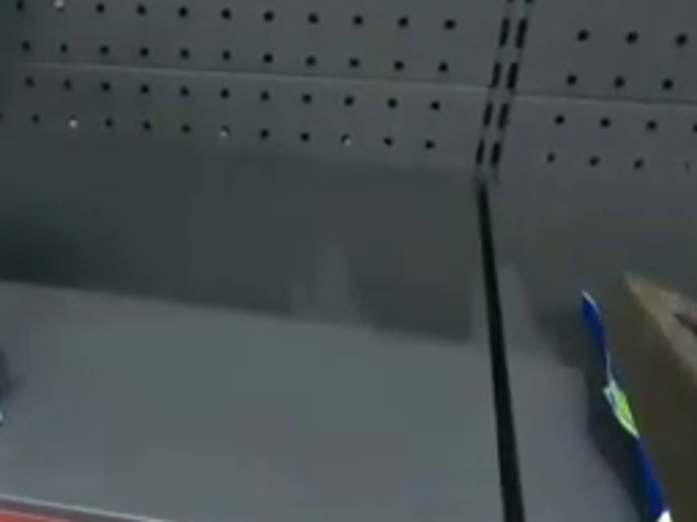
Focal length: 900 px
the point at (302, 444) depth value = 36 centimetres
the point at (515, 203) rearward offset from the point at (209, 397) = 15 centimetres
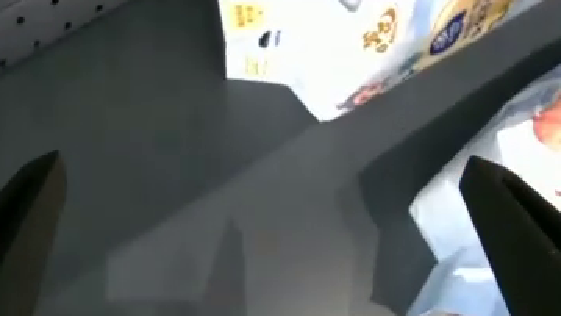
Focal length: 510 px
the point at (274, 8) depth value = 26 centimetres
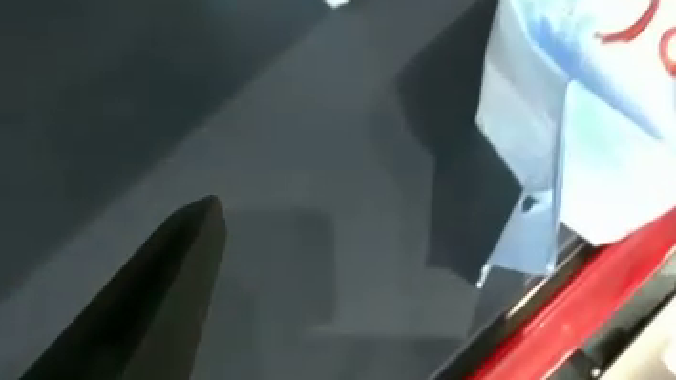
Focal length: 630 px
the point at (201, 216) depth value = 12 centimetres
